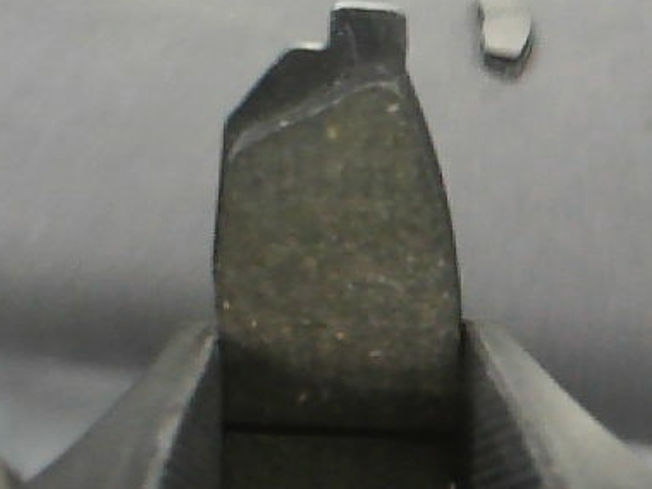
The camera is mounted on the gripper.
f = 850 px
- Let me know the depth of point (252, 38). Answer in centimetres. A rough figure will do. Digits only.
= 62
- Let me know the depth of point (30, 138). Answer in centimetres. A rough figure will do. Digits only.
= 57
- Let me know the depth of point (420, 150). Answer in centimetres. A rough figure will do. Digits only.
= 11
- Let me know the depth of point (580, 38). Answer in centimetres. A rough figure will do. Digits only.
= 57
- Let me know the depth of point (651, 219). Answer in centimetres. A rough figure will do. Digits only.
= 45
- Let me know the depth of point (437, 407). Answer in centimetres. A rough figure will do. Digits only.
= 12
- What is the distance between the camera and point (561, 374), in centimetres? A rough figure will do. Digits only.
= 41
